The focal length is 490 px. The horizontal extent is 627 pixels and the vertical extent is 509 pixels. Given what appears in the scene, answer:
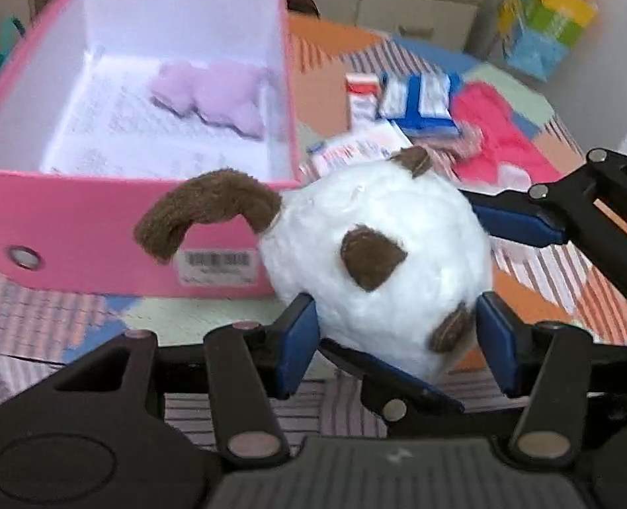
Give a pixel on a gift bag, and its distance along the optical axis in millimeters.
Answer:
(550, 24), 777 millimeters

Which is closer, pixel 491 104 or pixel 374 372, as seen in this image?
pixel 374 372

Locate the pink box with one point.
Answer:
(127, 242)

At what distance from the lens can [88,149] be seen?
396 millimetres

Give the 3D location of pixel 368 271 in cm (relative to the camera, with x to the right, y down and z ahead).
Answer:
(1.6, 0.5, 14.6)

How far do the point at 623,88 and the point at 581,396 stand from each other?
89.6cm

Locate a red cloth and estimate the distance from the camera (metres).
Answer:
(484, 123), 0.469 metres

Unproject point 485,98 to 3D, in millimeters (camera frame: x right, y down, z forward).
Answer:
(183, -167, 489)

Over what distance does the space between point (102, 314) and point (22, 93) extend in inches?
6.78

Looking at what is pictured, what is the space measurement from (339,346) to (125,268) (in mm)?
183

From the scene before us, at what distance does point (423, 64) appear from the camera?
59.6cm

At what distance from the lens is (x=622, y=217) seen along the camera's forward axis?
152mm

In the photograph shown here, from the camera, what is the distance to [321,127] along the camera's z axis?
0.47m

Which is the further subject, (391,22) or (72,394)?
(391,22)

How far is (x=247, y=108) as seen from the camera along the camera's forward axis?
430 mm

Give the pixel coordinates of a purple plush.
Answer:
(213,97)

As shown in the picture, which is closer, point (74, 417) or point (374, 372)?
point (74, 417)

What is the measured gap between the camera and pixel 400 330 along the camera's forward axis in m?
0.15

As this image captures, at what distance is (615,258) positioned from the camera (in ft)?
0.44

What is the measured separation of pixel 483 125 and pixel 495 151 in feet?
0.11

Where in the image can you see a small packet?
(358,150)

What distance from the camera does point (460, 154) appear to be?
0.43 m

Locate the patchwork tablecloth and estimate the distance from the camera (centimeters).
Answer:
(61, 322), 29.9 centimeters
